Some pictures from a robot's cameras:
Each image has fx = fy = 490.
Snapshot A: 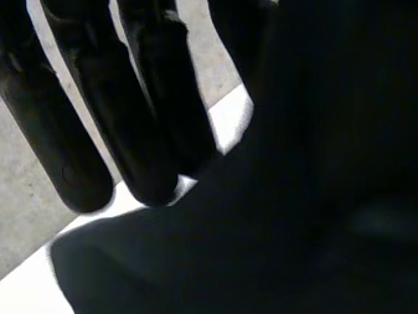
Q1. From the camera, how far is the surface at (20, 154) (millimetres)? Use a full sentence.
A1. The camera is separated from the surface at (20, 154) by 583 mm.

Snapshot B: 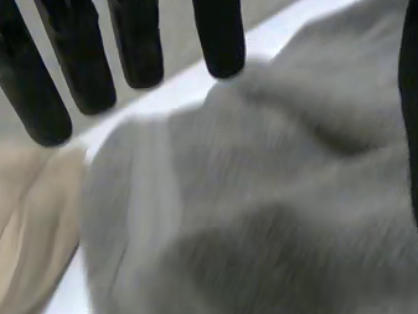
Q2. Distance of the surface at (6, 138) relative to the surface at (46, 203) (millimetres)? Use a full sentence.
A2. The real-world distance between the surface at (46, 203) and the surface at (6, 138) is approximately 367 mm.

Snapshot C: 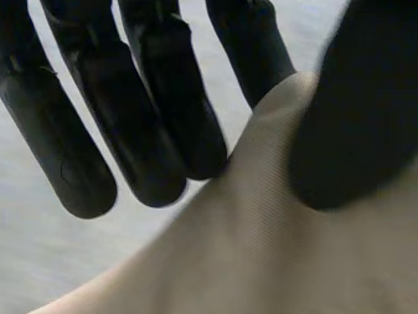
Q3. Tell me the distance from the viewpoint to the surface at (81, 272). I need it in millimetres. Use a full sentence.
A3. From the look of it, the surface at (81, 272) is 609 mm from the camera.

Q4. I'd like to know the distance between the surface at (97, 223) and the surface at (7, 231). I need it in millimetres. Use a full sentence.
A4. The surface at (97, 223) and the surface at (7, 231) are 111 mm apart.

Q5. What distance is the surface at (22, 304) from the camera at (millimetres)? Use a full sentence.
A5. The surface at (22, 304) lies at roughly 563 mm from the camera.

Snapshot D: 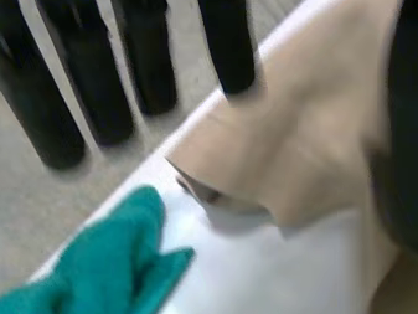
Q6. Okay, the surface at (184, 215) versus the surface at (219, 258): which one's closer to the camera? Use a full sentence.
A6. Looking at the surface at (184, 215) and the surface at (219, 258), what sits nearer the lens is the surface at (219, 258).

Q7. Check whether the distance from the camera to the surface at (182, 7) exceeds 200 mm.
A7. yes

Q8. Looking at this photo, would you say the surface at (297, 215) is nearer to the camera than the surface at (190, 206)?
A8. yes

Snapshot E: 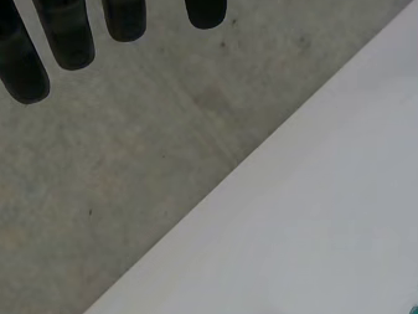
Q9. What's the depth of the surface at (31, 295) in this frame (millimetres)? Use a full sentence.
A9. The camera is separated from the surface at (31, 295) by 658 mm.

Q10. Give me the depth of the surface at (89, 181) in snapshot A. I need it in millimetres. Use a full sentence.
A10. The depth at the surface at (89, 181) in snapshot A is 124 mm.

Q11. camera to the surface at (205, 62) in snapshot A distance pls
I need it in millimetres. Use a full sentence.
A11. The surface at (205, 62) in snapshot A is at a depth of 828 mm.

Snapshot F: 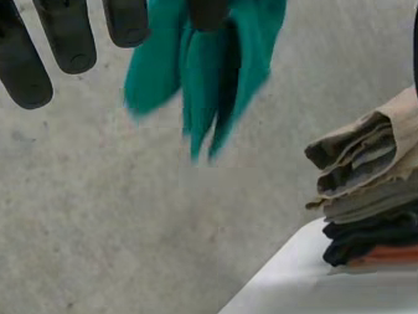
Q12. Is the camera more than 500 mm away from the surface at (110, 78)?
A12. yes

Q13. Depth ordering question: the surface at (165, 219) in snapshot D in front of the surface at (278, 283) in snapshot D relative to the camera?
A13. no

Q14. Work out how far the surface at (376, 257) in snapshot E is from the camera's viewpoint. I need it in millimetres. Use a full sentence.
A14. The distance from the camera to the surface at (376, 257) in snapshot E is 349 mm.

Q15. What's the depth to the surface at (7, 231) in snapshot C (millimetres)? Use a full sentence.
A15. The camera is separated from the surface at (7, 231) in snapshot C by 572 mm.

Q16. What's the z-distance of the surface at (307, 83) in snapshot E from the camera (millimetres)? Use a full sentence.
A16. From the lens, the surface at (307, 83) in snapshot E is about 798 mm away.

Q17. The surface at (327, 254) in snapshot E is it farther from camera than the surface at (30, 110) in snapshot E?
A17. no

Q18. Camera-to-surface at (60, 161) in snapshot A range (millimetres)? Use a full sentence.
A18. Relative to the camera, the surface at (60, 161) in snapshot A sits at a depth of 123 mm.

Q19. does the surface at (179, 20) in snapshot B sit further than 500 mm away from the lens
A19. yes

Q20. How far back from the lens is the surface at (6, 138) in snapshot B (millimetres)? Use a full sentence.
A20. Looking through the camera, the surface at (6, 138) in snapshot B is about 681 mm away.

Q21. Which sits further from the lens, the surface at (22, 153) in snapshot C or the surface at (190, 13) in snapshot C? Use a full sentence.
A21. Between the surface at (190, 13) in snapshot C and the surface at (22, 153) in snapshot C, the object deeper in the scene is the surface at (190, 13) in snapshot C.

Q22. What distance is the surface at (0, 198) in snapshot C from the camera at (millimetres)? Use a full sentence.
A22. Seen from the camera, the surface at (0, 198) in snapshot C lies at a depth of 577 mm.

